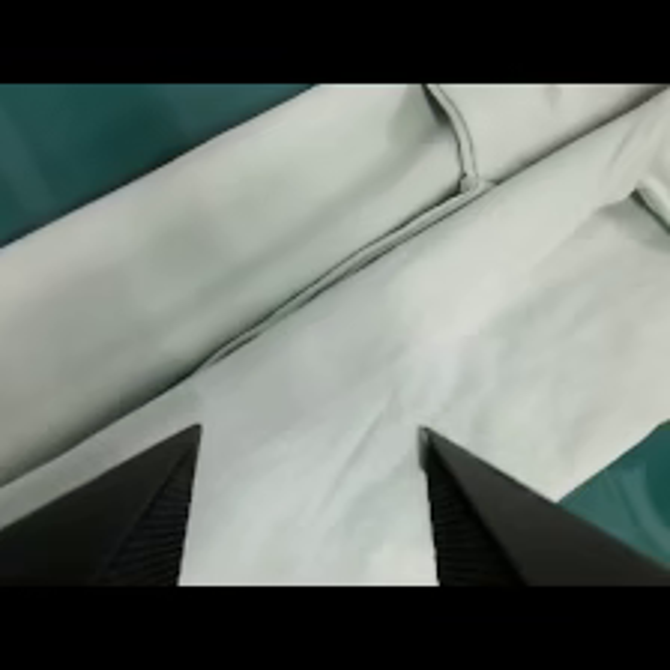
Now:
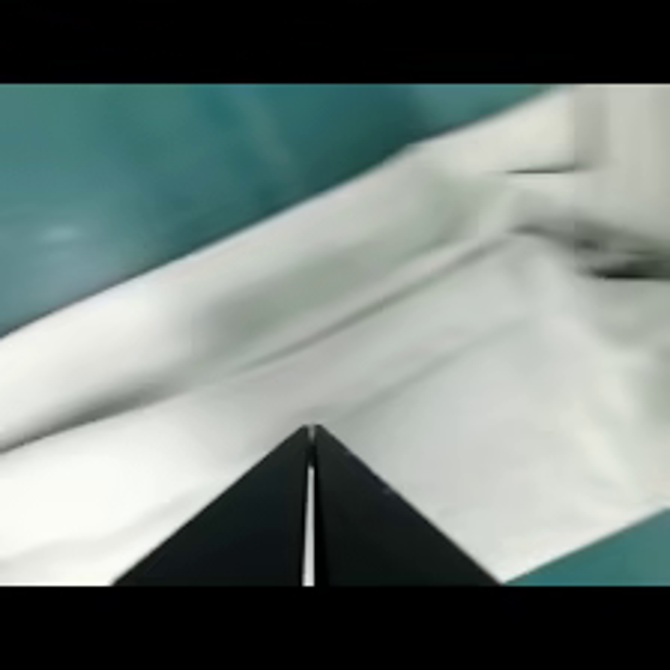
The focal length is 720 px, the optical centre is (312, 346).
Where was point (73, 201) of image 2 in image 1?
out of view
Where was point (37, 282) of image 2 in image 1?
out of view
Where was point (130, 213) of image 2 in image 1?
out of view
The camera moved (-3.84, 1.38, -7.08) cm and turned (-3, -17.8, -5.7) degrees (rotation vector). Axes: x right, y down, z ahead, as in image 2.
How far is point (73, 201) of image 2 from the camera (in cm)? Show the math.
In image 1: out of view, so can't triangulate
Depth ≈ 28.7 cm
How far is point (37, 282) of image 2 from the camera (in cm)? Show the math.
In image 1: out of view, so can't triangulate
Depth ≈ 28.9 cm
